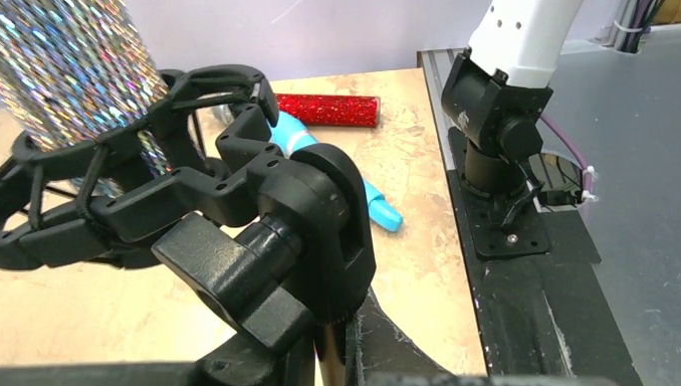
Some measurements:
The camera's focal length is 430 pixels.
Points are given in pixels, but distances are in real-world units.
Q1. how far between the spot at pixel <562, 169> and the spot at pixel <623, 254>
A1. 4.7 inches

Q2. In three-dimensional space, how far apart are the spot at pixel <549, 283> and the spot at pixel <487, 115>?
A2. 6.4 inches

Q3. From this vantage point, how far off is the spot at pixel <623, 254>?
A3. 15.4 inches

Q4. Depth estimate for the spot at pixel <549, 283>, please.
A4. 15.0 inches

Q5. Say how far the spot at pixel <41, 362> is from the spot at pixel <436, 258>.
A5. 15.2 inches

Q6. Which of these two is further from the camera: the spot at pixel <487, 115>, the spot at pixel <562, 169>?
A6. The spot at pixel <562, 169>

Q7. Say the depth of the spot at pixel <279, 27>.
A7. 26.0 inches

